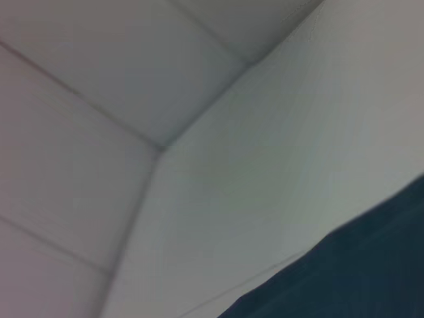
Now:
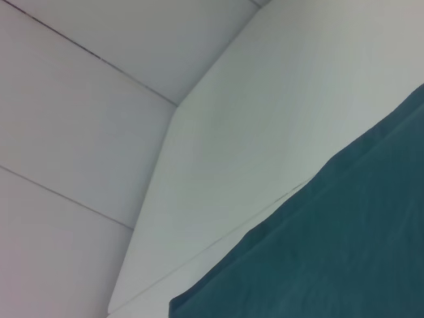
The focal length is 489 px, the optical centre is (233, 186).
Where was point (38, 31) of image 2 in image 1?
[27, 69]
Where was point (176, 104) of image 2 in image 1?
[162, 147]
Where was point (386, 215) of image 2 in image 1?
[391, 303]
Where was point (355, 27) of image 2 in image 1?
[352, 96]
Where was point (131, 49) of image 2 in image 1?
[121, 92]
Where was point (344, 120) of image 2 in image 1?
[343, 192]
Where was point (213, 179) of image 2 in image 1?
[202, 234]
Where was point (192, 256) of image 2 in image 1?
[178, 316]
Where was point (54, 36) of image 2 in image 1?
[43, 75]
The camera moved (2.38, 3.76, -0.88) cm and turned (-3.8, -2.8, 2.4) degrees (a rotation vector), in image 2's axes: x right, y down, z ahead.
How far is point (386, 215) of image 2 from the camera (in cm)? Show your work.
In image 1: (391, 303)
Lens distortion: small
With the camera's turn undone = (391, 303) rotated by (3.8, 2.8, -2.4) degrees = (420, 264)
Parallax in y = 264 - 215 = 49 px
Pixels from centre = 264 - 186 = 78 px
Depth = (focal length * move down - pixels from centre * move ahead) / parallax = (489 * 3.76 - 78 * (-0.88)) / 49 = (1838.64 - (-68.64)) / 49 = 1907.28 / 49 = 38.9 cm
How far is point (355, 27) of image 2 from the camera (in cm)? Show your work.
In image 1: (352, 96)
Lens distortion: small
With the camera's turn undone = (352, 96) rotated by (3.8, 2.8, -2.4) degrees = (375, 55)
Parallax in y = 55 - 27 = 28 px
Pixels from centre = 55 - 186 = -131 px
Depth = (focal length * move down - pixels from centre * move ahead) / parallax = (489 * 3.76 - (-131) * (-0.88)) / 28 = (1838.64 - 115.28) / 28 = 1723.36 / 28 = 61.5 cm
